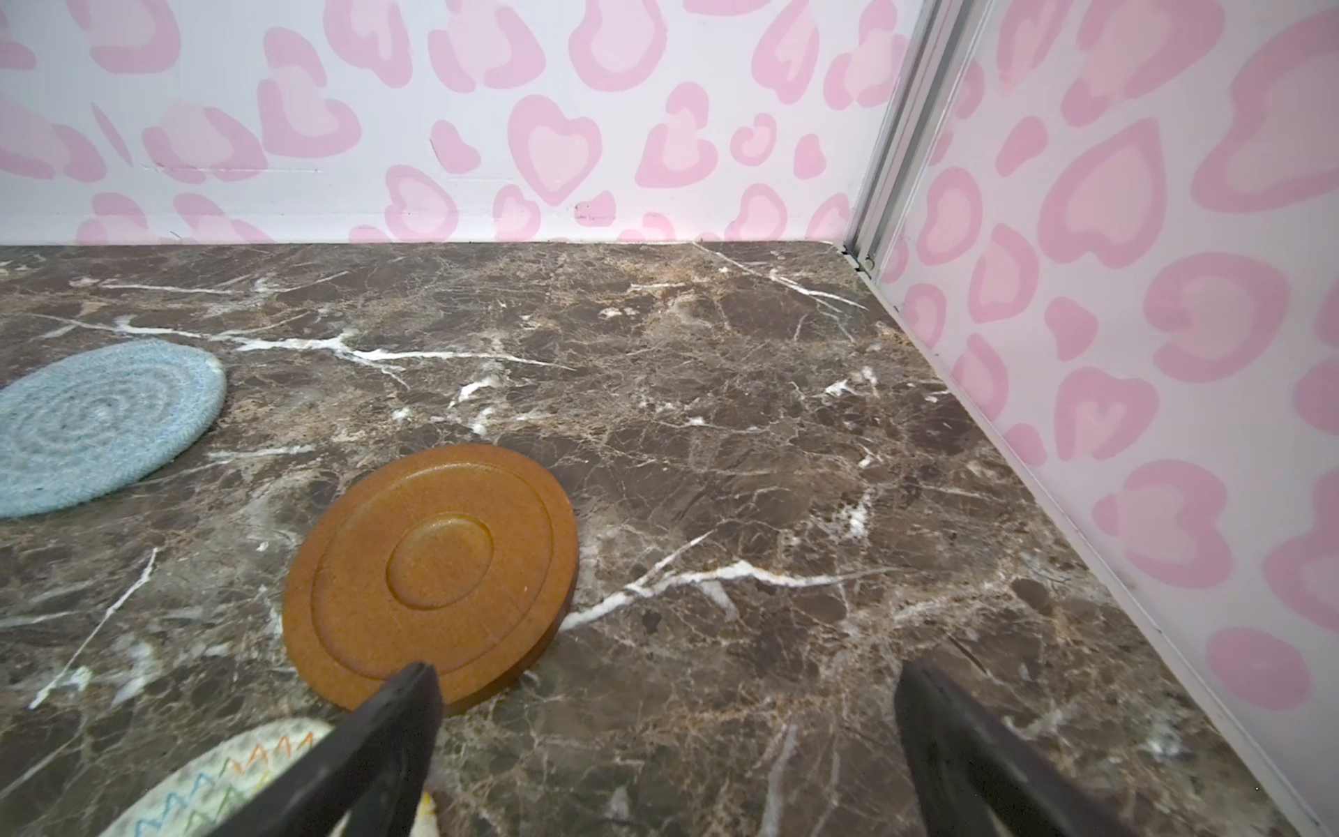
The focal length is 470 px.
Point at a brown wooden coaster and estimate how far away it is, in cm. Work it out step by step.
Pixel: (434, 565)
Opposite edges: (290, 572), (574, 581)
Size in pixels = √((574 − 290)² + (581 − 572)²) = 284 px
Real size ≈ 10.8 cm
Distance = focal length × real size / size in pixels = 470 × 10.8 / 284 = 17.9 cm
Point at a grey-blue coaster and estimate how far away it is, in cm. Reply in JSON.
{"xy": [109, 411], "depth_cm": 23.1}
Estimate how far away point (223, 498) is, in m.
0.210
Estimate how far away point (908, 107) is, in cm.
38.4
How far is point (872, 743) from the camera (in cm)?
16.7
